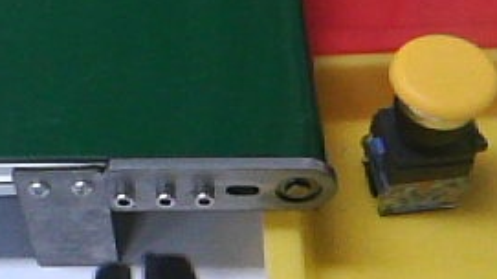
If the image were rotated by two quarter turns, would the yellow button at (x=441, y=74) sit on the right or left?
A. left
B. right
A
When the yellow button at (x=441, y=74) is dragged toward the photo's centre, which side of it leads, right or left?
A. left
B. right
A
